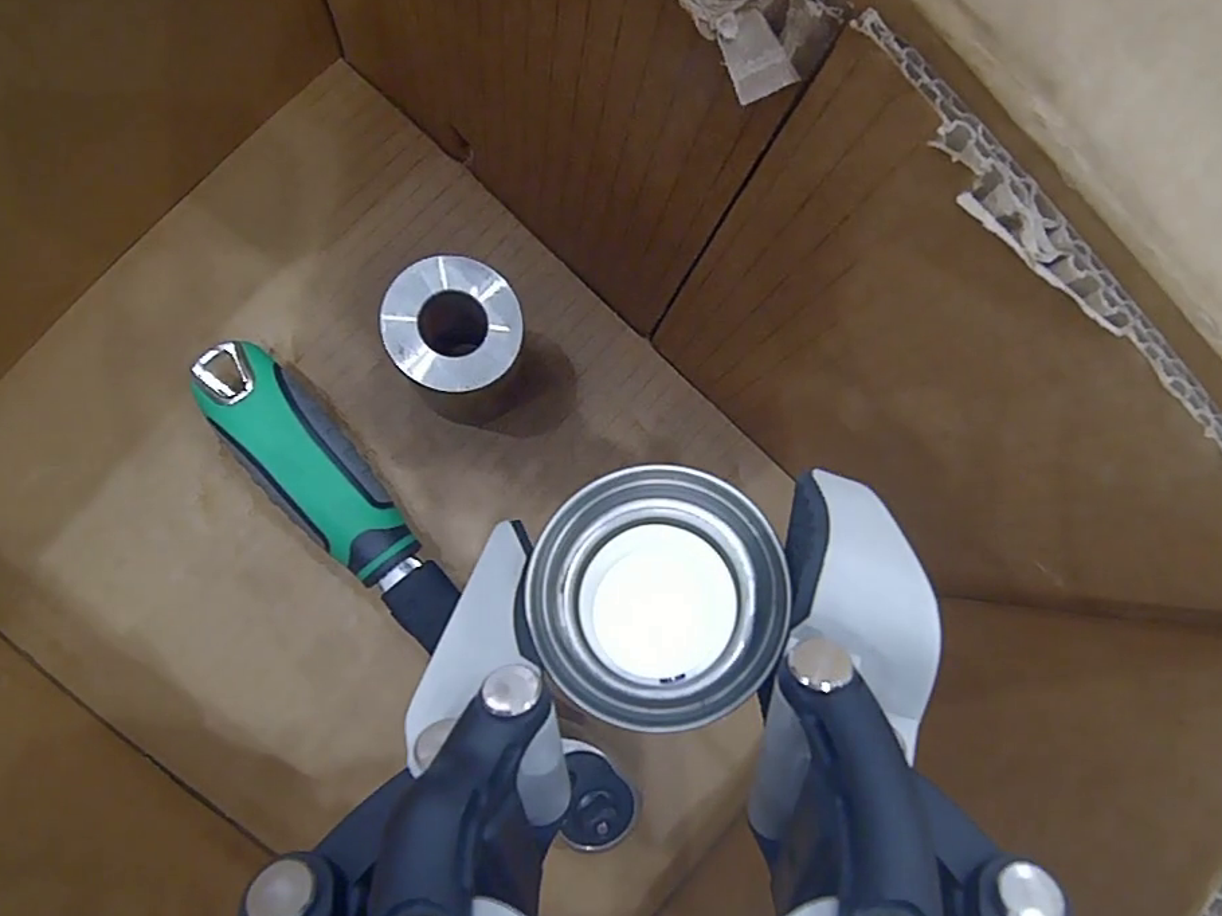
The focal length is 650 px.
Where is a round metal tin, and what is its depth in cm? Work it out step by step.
Position in the image: (654, 599)
Endpoints: (658, 465), (658, 732)
Size in pixels = 732 − 465 = 267 px
Real size ≈ 3.8 cm
Depth = focal length × real size ÷ size in pixels = 650 × 3.8 ÷ 267 = 9.3 cm
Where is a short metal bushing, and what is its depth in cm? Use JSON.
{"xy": [451, 324], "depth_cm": 18.9}
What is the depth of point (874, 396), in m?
0.164
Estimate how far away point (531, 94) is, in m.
0.158
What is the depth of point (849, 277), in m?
0.134
